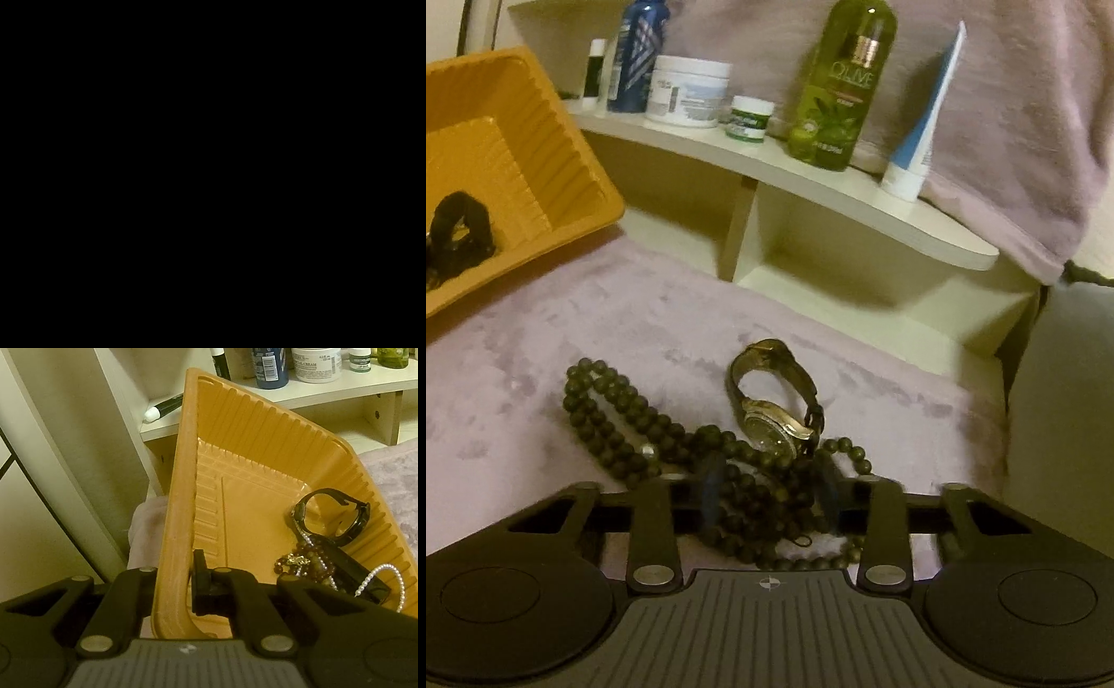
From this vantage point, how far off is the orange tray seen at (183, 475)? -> approximately 0.148 metres
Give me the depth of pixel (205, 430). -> approximately 0.284 metres
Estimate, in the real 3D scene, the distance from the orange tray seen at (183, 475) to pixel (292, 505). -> approximately 0.174 metres
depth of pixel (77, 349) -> approximately 0.331 metres
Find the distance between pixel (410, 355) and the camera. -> approximately 0.329 metres
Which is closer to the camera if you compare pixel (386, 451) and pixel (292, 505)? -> pixel (292, 505)
